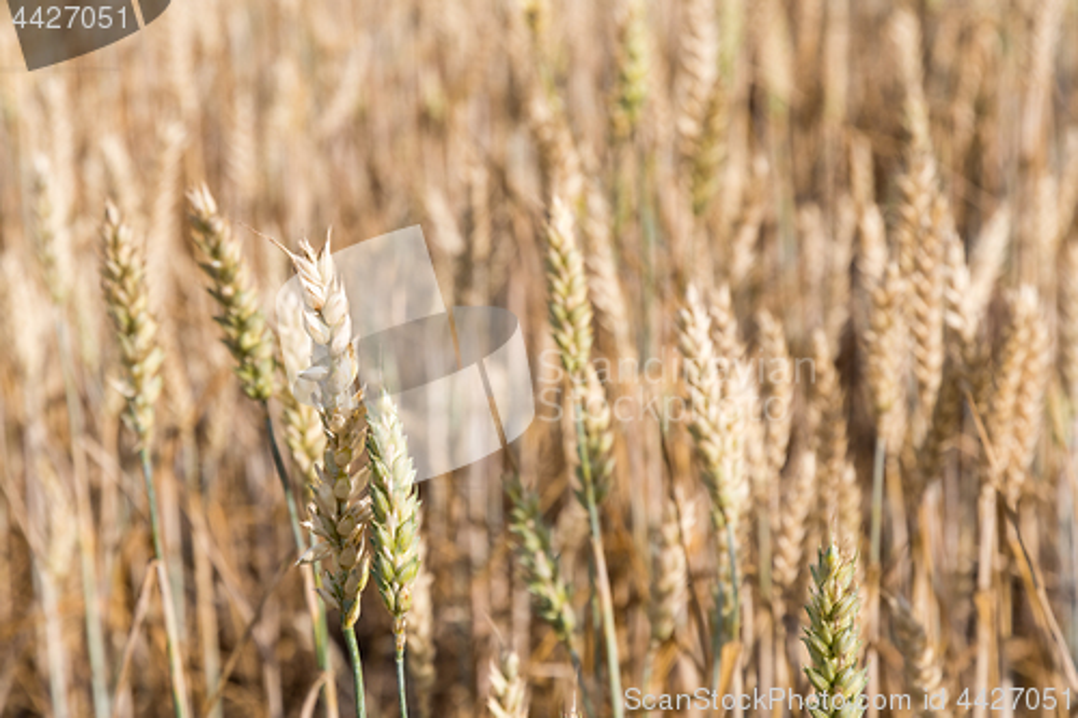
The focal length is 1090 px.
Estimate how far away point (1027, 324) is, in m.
0.362
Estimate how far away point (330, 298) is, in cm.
23.0
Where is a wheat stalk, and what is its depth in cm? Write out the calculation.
Location: (583, 406)
Endpoints: (557, 195), (622, 712)
Apparent span = √((622 − 557)² + (712 − 195)²) = 521 px
Actual span ≈ 15.0 cm
Depth = focal length × actual span / apparent span = 1090 × 15.0 / 521 = 31.4 cm
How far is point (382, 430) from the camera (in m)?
0.234
